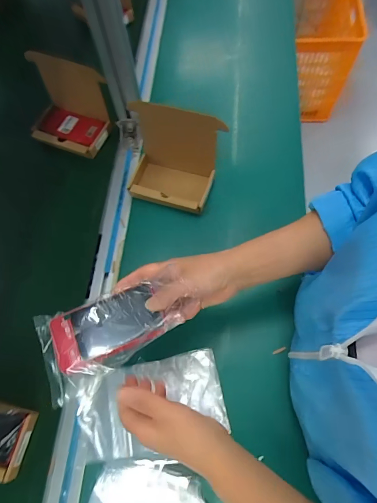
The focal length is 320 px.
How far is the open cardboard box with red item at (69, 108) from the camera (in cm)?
60.3
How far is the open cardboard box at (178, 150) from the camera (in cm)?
53.8
